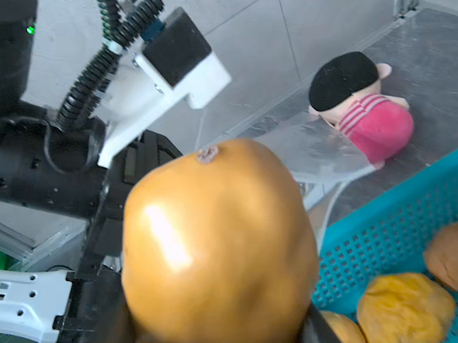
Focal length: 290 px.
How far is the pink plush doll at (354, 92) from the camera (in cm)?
42.9
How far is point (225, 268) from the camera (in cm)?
6.7
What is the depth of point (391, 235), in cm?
31.3
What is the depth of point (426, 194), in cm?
29.7
